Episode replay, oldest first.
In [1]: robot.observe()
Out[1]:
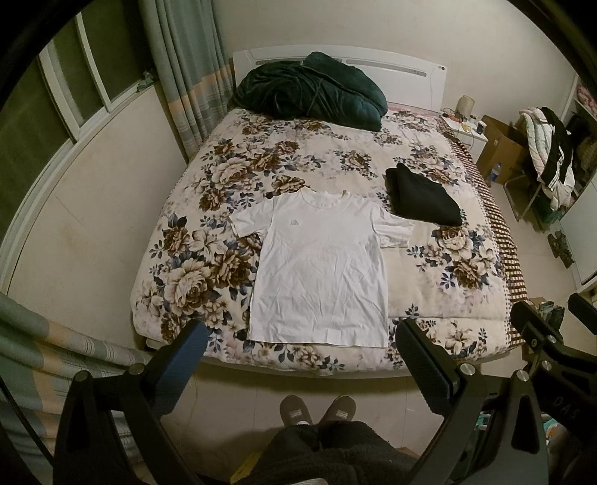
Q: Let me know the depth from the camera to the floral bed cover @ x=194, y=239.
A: 84.4 centimetres
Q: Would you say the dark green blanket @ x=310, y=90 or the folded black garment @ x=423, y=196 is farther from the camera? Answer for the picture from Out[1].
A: the dark green blanket
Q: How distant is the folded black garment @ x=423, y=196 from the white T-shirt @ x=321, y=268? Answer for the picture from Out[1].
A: 52.7 centimetres
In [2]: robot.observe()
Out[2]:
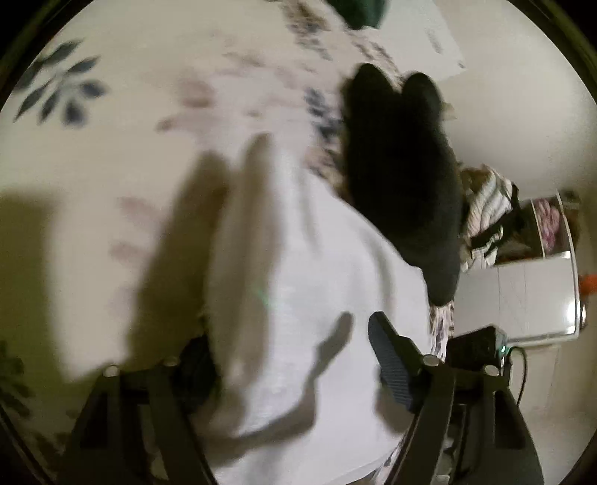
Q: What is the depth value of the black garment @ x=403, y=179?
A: 17.1 centimetres
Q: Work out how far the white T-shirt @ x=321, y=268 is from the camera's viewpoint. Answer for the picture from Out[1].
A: 76.7 centimetres
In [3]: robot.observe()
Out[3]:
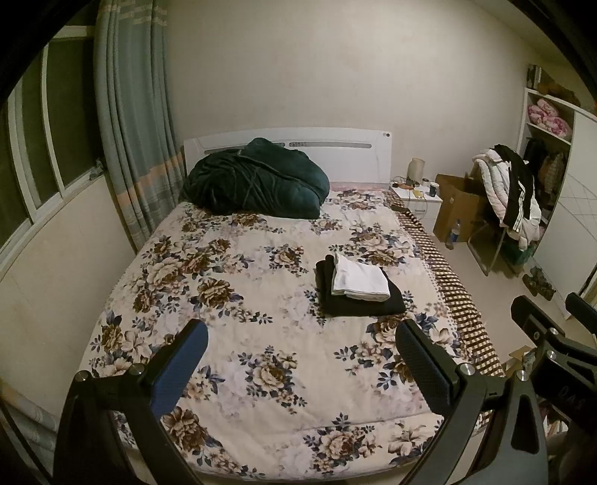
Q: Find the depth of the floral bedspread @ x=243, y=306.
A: 84.1 centimetres
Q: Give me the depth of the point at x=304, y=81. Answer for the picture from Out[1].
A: 111.1 centimetres
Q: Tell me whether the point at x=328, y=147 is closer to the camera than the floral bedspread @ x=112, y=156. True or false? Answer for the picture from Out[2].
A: false
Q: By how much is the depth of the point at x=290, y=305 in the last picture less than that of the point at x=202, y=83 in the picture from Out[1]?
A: 34.2 centimetres
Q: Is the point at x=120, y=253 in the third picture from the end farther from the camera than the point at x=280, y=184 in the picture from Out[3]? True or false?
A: false
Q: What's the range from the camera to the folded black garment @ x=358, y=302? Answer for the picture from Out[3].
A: 80.6 centimetres
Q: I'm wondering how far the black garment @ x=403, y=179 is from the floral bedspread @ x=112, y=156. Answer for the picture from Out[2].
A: 19.7 centimetres
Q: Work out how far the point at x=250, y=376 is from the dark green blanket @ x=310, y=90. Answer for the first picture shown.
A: 163.1 centimetres
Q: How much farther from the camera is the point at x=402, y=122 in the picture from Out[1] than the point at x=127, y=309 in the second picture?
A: 118.7 centimetres
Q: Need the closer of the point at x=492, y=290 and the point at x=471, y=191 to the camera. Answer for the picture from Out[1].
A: the point at x=492, y=290
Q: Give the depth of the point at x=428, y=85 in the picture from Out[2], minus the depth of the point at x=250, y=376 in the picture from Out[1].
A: -84.6 centimetres
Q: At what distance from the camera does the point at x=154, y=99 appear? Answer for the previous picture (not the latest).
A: 7.8 centimetres
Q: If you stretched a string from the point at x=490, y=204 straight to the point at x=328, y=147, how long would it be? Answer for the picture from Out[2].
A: 169.1 centimetres
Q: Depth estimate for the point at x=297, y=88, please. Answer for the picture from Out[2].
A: 16.1 centimetres
